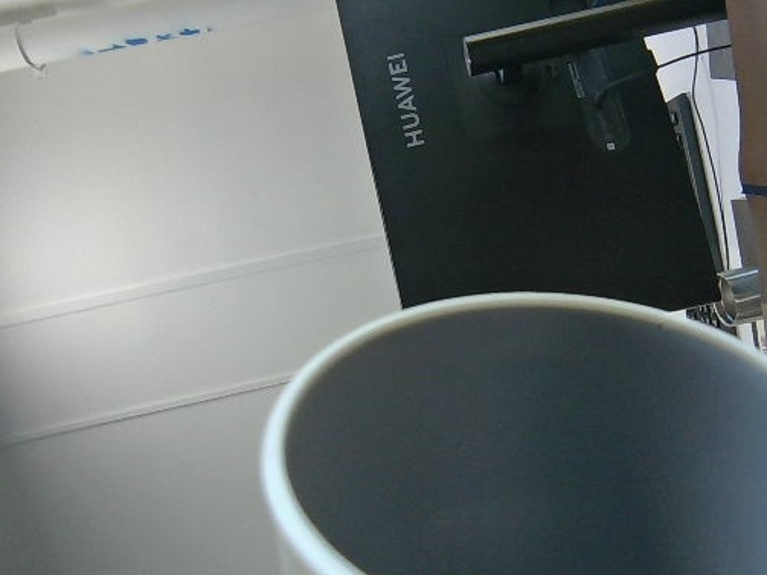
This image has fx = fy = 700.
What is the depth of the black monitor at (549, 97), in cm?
73.8
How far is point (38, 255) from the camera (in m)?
2.558
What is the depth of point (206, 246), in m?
2.603
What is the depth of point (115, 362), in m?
2.619
